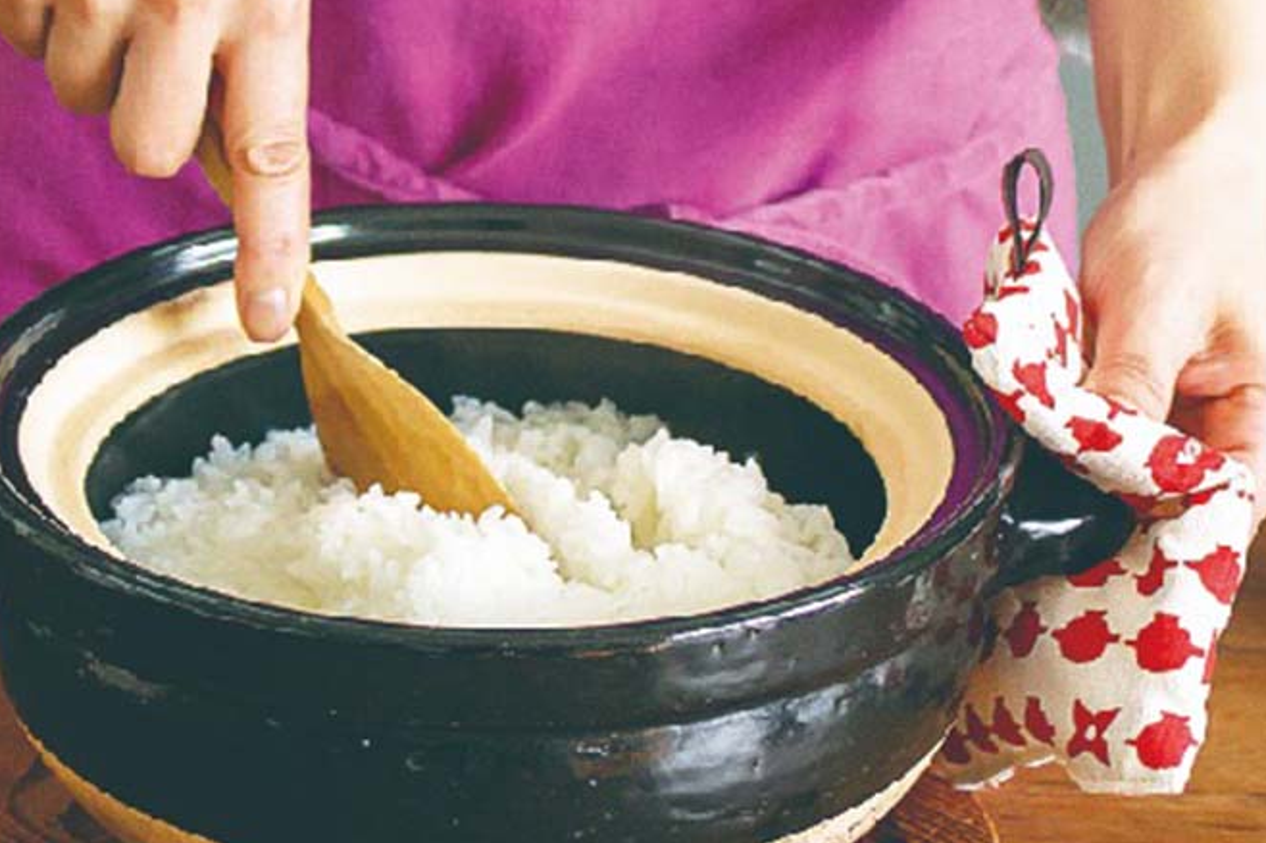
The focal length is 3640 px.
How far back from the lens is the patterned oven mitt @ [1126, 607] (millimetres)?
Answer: It's 866 millimetres away.
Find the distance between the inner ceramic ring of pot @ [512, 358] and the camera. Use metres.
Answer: It's 0.955 metres away.
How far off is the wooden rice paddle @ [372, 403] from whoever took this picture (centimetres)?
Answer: Around 90.0 centimetres.
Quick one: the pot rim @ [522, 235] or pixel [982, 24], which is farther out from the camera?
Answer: Pixel [982, 24] sits farther back.
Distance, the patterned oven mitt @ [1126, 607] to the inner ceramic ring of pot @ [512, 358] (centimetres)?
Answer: approx 18.3 centimetres
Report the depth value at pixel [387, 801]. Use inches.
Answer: It's 30.5 inches away.
